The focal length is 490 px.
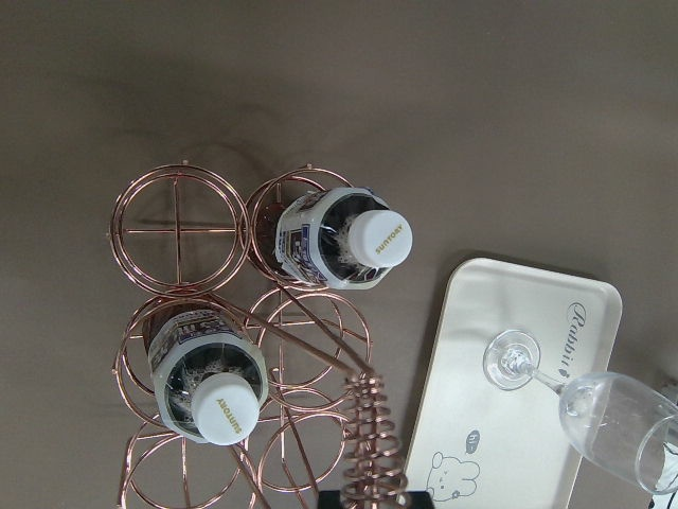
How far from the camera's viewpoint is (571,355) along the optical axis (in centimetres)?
56.4

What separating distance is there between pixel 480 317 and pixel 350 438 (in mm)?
361

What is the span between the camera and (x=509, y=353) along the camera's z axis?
1.758ft

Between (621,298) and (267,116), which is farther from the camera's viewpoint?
(621,298)

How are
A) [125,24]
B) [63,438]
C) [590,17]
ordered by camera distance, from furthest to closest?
[590,17] > [63,438] > [125,24]

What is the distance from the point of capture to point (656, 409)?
0.361 m

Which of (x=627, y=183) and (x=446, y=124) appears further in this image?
(x=627, y=183)

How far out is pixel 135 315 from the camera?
1.403 ft

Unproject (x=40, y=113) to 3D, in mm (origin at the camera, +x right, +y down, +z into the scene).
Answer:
(-238, -114, 391)

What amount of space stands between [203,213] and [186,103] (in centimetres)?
9.4

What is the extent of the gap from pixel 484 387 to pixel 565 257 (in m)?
0.168

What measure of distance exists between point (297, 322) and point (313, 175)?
0.461ft

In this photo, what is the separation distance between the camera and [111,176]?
1.352 ft

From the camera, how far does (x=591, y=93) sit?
0.519 meters

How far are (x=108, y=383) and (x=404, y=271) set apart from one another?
29.2 centimetres

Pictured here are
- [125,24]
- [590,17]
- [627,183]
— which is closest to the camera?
[125,24]

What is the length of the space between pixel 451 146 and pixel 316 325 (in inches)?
8.67

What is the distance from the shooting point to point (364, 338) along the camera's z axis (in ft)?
1.619

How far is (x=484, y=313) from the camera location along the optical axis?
20.67 inches

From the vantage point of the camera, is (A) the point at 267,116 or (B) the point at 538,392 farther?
(B) the point at 538,392

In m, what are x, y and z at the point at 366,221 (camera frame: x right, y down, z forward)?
(0.014, -0.019, 0.259)

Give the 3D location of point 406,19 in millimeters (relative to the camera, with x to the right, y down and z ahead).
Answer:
(62, -220, 456)

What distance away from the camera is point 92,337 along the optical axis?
42.7 cm
